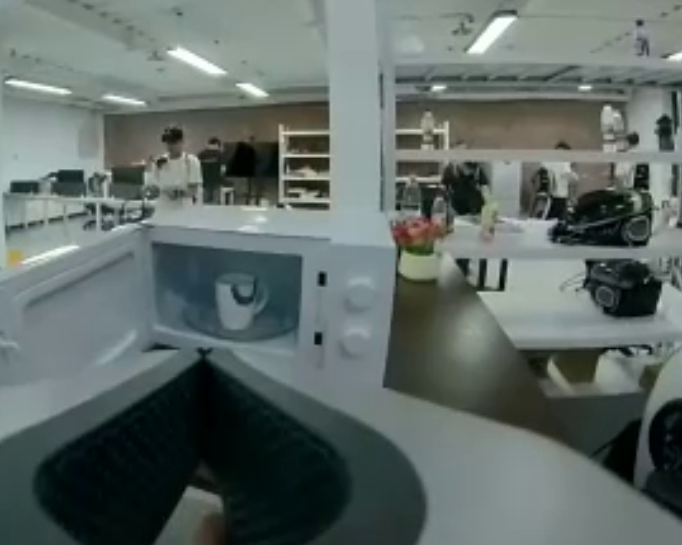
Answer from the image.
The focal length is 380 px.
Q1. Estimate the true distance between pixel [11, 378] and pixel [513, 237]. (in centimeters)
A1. 197.1

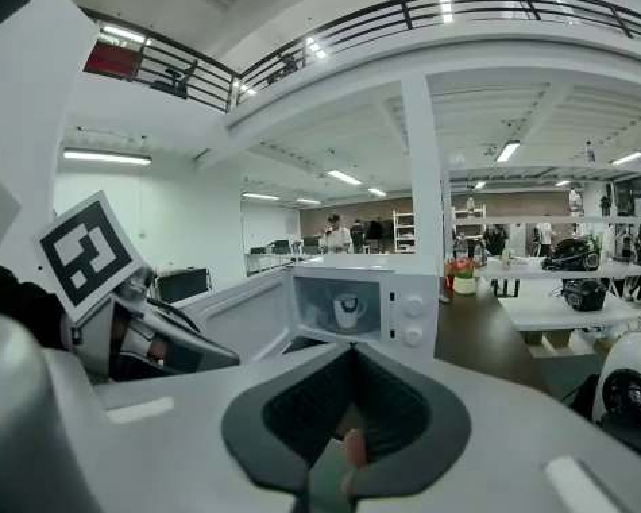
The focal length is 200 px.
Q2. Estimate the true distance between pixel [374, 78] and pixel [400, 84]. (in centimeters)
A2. 21.7

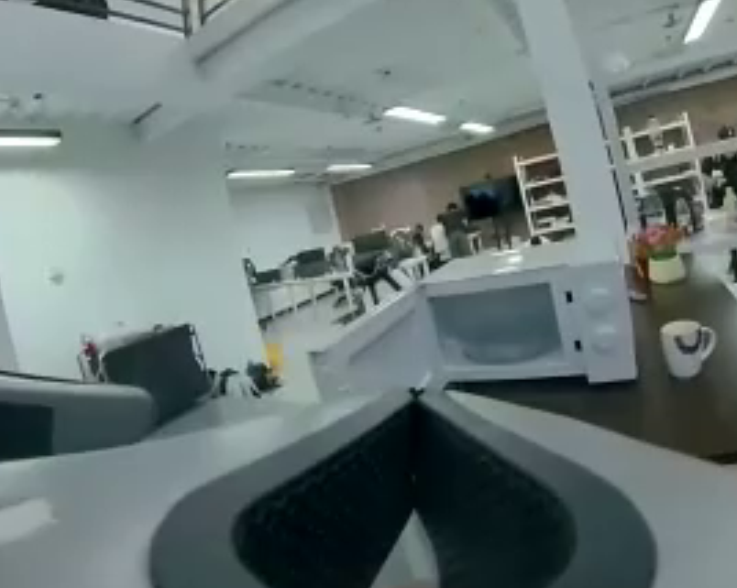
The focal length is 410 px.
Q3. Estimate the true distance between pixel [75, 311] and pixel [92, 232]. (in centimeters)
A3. 65.7

